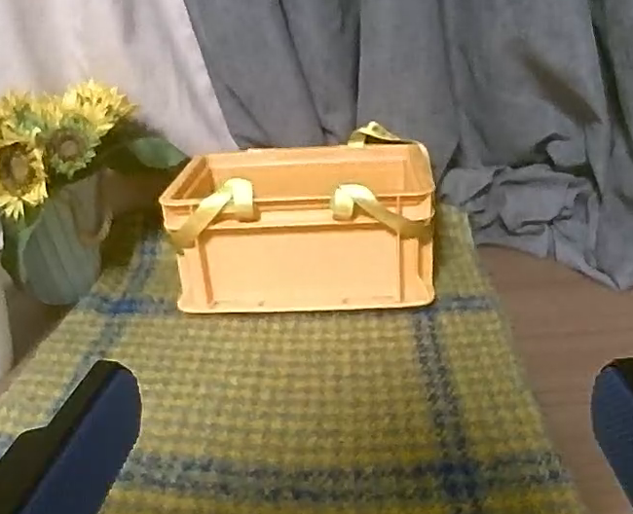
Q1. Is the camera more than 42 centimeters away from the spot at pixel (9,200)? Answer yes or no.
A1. Yes

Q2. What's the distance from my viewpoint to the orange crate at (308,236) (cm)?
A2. 63.9 centimeters

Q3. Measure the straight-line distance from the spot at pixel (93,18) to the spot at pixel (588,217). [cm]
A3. 72.3 centimeters

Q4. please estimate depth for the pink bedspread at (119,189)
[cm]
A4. I don't see a pink bedspread.

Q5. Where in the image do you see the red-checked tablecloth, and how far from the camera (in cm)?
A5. I don't see a red-checked tablecloth.

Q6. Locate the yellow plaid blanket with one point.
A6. (298,498)

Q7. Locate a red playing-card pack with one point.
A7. I can't tell, because I don't see any red playing-card pack.

